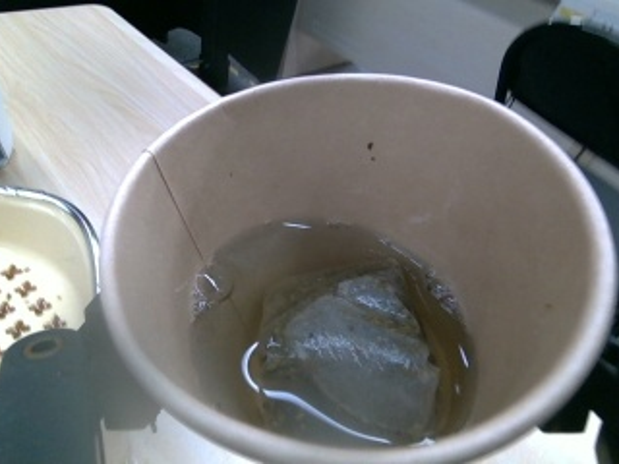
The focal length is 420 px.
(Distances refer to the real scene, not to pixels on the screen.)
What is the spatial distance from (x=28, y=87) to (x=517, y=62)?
759 mm

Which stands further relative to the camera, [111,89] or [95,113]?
[111,89]

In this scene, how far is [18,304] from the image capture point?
157 mm

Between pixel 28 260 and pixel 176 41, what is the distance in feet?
5.934

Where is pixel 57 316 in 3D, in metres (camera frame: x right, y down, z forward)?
(-0.097, 0.032, 0.156)

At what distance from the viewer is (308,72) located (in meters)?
2.038

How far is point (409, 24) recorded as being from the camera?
57.71 inches

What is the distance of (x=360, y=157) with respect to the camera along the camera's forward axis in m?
0.130

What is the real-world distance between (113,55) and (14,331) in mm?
460

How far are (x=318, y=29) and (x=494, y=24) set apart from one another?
2.381 feet

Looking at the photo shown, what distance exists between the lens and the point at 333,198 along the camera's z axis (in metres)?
0.132

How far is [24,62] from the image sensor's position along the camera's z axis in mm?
456

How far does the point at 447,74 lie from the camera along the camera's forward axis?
4.761 feet

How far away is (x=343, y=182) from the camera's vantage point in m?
0.131

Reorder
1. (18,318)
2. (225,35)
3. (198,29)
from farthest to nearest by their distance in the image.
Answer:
(198,29), (225,35), (18,318)

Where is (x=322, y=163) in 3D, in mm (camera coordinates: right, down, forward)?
(4, -21, 130)

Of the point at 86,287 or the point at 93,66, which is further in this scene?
the point at 93,66

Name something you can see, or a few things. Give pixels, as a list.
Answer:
- wet tea bag [356,356]
